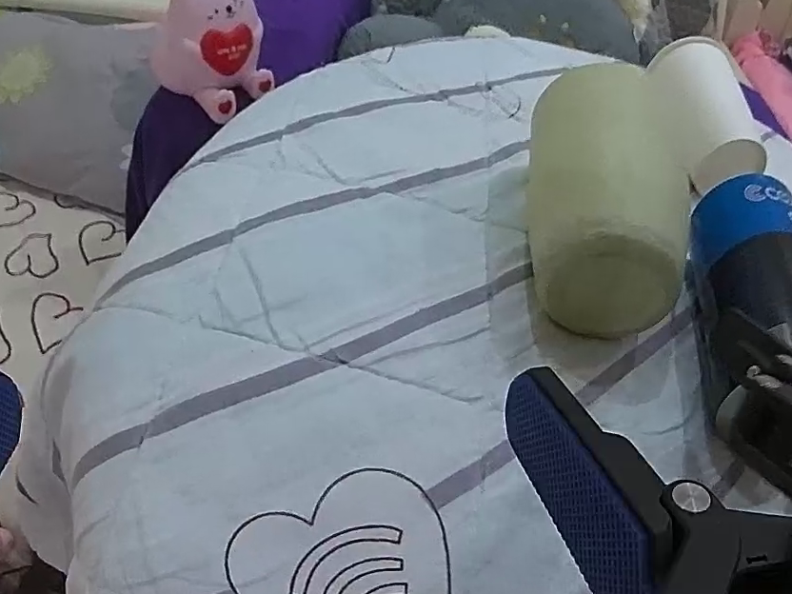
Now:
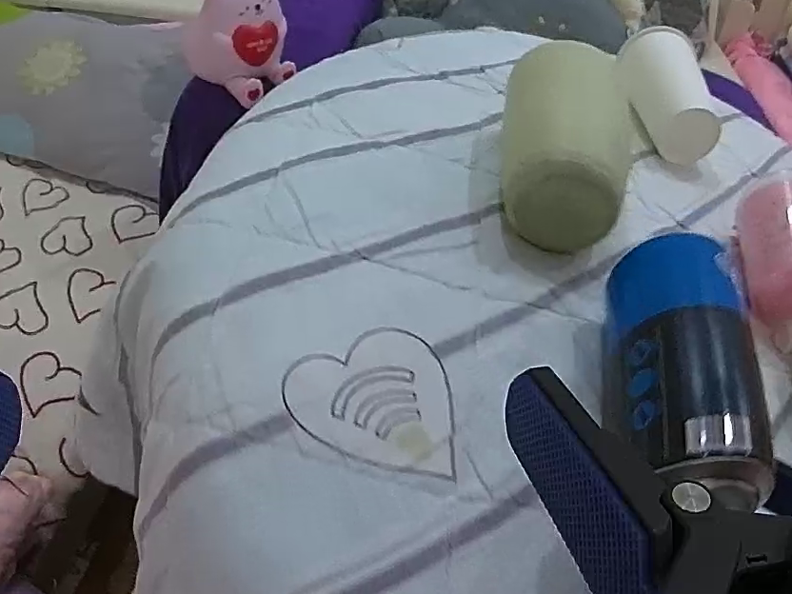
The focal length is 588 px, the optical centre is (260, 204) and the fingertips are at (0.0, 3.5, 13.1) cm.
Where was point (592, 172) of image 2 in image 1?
[646, 247]
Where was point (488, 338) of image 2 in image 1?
[501, 471]
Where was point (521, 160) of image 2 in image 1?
[559, 228]
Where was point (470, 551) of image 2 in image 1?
out of view
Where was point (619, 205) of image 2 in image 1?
[679, 285]
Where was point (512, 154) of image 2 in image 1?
[545, 217]
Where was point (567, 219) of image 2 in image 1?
[616, 304]
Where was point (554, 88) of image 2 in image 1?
[593, 130]
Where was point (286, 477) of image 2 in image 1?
out of view
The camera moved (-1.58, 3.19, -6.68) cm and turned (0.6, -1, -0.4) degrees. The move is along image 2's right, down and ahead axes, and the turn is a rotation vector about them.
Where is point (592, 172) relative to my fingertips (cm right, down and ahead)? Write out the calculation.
Same point in image 1: (646, 247)
Lens distortion: too large to triangulate
Depth ~ 23.7 cm
Right of the camera ~ 15.2 cm
Down from the camera ~ -1.4 cm
From the fingertips = (right, down, depth) - fingertips = (15.2, -1.4, 23.7) - (0.0, 3.5, 13.1) = (15.2, -4.9, 10.6) cm
Would the fingertips close on that exact spot? no
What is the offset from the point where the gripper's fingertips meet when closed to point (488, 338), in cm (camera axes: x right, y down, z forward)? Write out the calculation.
Same point in image 1: (501, 471)
Lens distortion: too large to triangulate
Depth ~ 22.8 cm
Right of the camera ~ 9.6 cm
Down from the camera ~ 5.6 cm
From the fingertips = (right, down, depth) - fingertips = (9.6, 5.6, 22.8) - (0.0, 3.5, 13.1) = (9.6, 2.1, 9.7) cm
Would the fingertips close on that exact spot? no
